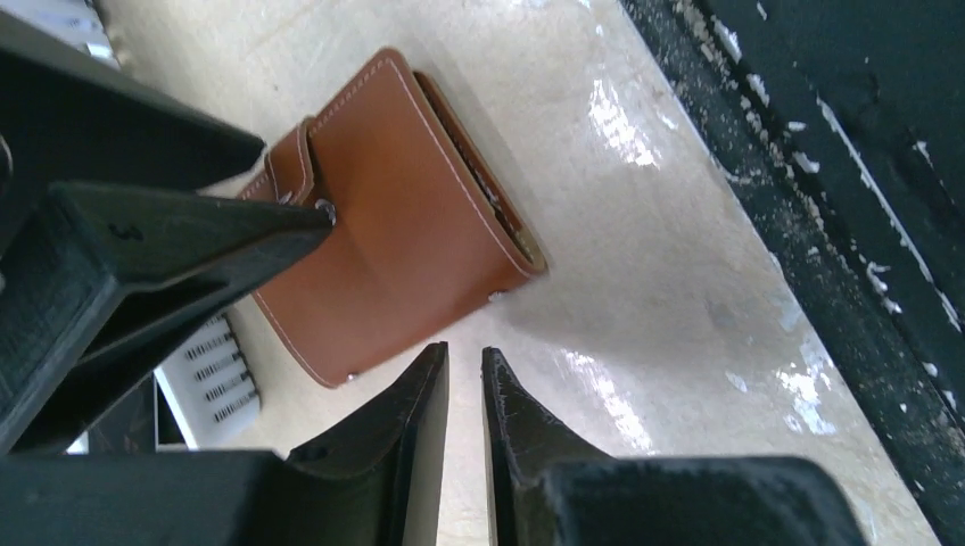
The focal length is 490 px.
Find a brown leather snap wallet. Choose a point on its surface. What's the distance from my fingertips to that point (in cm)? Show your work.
Where the fingertips would meet: at (463, 357), depth ~ 14.8 cm
Brown leather snap wallet: at (430, 249), depth ~ 15.0 cm
Ahead = object depth - fingertip depth = 15.0 - 14.8 = 0.2 cm
Right of the fingertips ~ -1.0 cm
Down from the fingertips ~ -3.3 cm
Straight-line distance = sqrt(ahead**2 + right**2 + down**2) = sqrt(0.2**2 + (-1.0)**2 + (-3.3)**2) = 3.5 cm
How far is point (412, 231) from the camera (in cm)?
15.1
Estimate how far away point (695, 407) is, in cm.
14.6
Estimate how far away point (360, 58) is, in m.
0.16
